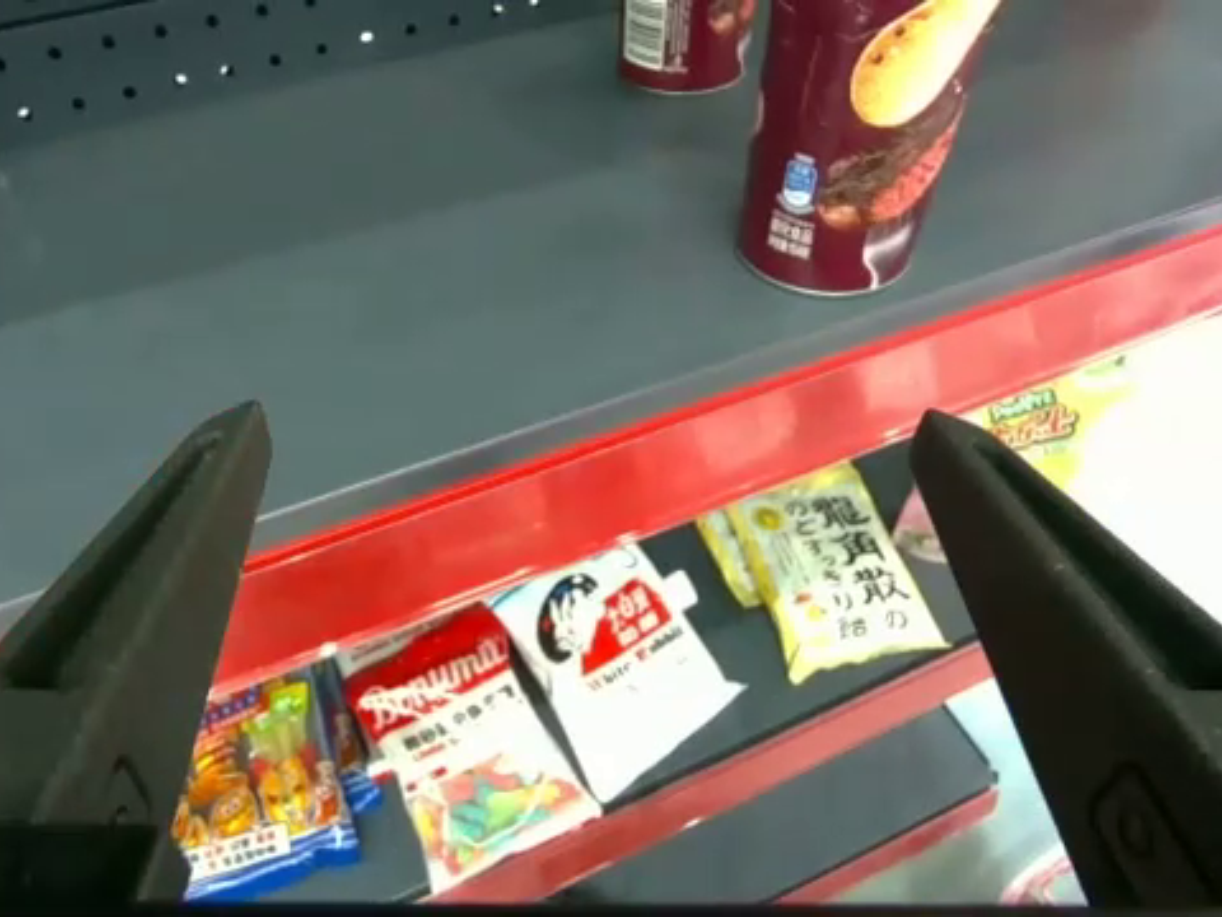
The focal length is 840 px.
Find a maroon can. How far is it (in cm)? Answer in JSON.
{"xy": [871, 59], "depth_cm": 23.9}
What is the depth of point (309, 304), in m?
0.319
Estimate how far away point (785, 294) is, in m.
0.302
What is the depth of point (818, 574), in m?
0.674
